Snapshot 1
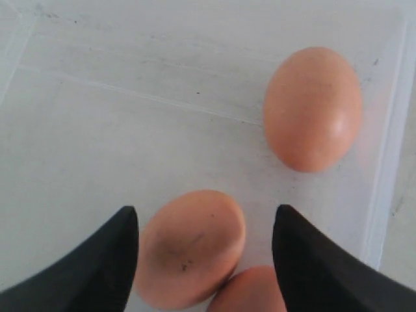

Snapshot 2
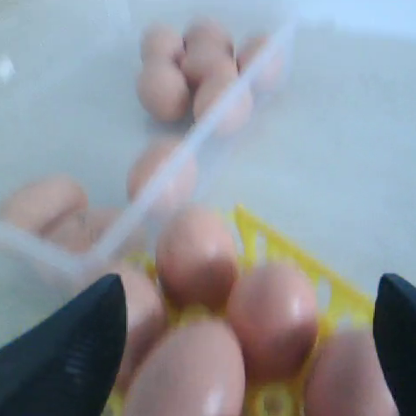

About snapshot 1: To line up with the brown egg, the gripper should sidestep right.
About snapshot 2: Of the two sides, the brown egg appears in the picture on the right.
